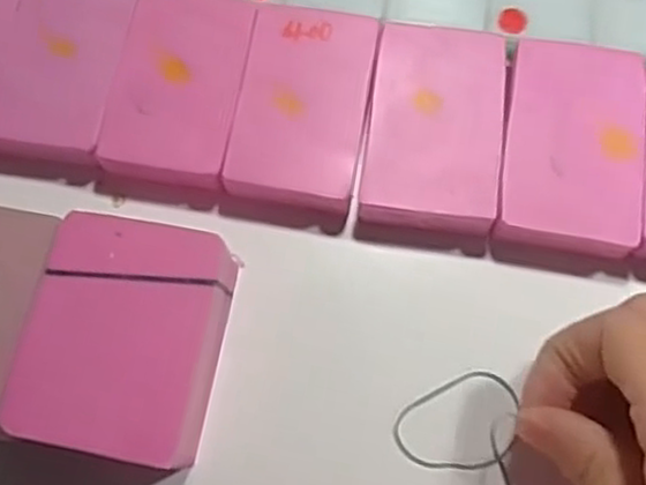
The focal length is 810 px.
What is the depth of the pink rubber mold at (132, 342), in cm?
25.2
